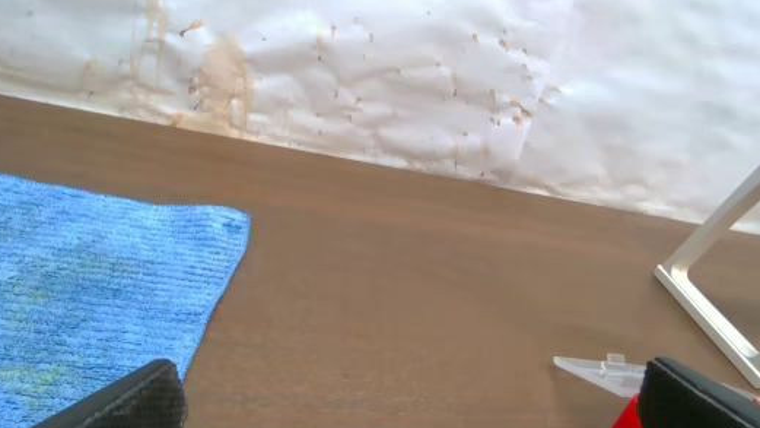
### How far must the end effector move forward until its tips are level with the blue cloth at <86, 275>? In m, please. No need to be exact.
0.19m

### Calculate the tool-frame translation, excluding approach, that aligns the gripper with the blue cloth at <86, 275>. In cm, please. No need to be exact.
23cm to the left, 11cm down

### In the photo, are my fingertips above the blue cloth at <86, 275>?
no

